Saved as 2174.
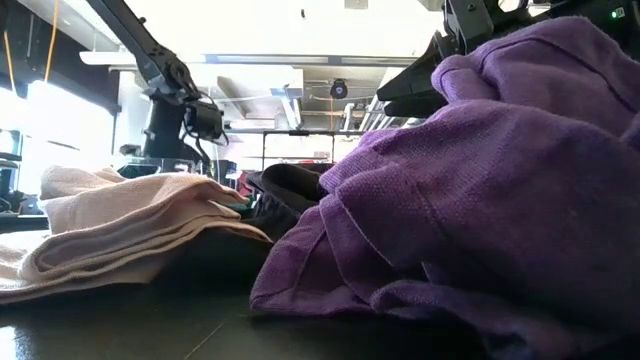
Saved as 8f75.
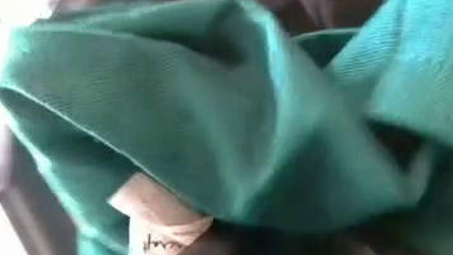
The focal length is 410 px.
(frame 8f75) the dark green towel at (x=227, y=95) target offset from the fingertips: 2 cm left, 4 cm up and 1 cm back
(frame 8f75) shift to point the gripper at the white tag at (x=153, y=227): 3 cm left and 1 cm up
